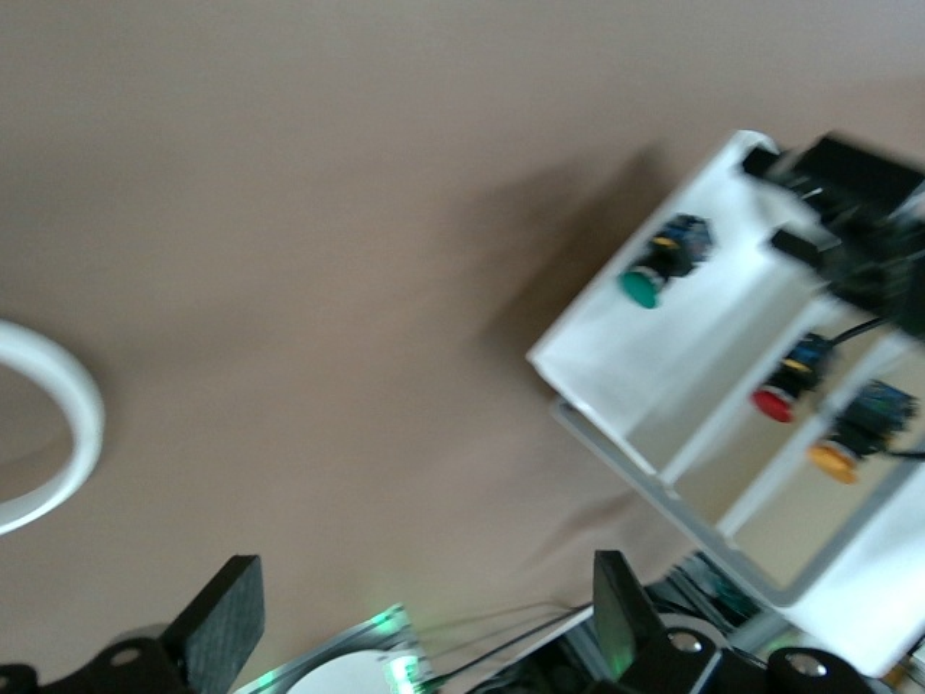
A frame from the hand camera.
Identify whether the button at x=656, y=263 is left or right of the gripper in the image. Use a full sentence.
For alignment with the button at x=656, y=263, the direction of travel is right.
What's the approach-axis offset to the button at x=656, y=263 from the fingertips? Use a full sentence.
Measured along the approach axis, the fingertips are short of the button at x=656, y=263 by 30.4 centimeters.
